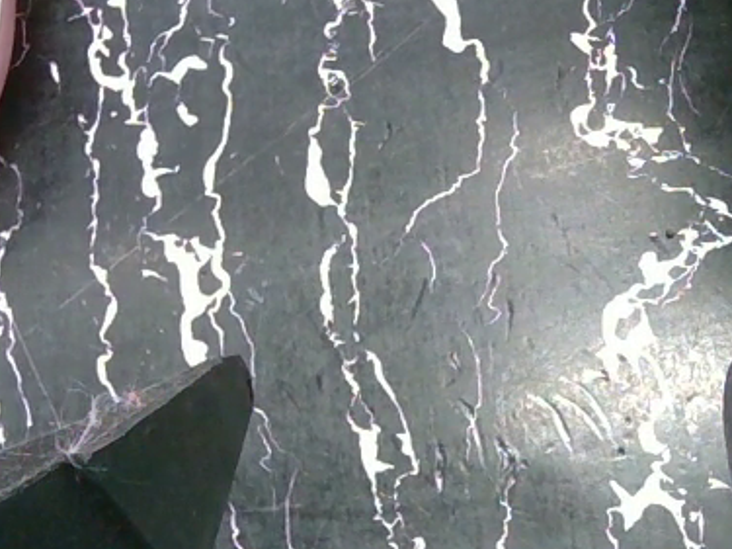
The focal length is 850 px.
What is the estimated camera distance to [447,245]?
0.289 metres

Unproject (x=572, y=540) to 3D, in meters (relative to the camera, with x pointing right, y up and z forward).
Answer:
(0.063, -0.081, 0.250)

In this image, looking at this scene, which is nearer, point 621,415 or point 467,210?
point 621,415

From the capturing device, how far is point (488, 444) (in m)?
0.267

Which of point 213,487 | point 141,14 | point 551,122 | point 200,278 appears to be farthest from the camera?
point 141,14

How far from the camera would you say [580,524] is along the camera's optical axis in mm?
250

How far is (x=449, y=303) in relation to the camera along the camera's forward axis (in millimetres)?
284

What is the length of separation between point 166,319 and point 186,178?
0.177 feet

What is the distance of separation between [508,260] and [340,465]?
0.287ft

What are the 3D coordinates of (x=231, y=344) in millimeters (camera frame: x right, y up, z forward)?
(-46, -25, 313)

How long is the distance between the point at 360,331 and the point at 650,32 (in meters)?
0.143

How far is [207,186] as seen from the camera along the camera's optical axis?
0.333 m

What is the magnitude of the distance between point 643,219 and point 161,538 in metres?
0.193

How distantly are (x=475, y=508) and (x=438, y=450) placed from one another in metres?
0.022

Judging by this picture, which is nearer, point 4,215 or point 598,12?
point 598,12

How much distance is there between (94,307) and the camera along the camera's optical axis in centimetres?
34.0

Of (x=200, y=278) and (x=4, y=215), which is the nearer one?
(x=200, y=278)

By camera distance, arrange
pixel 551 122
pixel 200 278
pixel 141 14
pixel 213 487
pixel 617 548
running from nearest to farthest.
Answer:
1. pixel 213 487
2. pixel 617 548
3. pixel 551 122
4. pixel 200 278
5. pixel 141 14

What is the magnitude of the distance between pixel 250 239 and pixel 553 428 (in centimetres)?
13.1

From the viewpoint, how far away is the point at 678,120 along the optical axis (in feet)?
0.874

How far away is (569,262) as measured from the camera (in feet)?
0.888

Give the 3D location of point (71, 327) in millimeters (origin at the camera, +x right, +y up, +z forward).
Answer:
(-108, -20, 342)

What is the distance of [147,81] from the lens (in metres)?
0.357
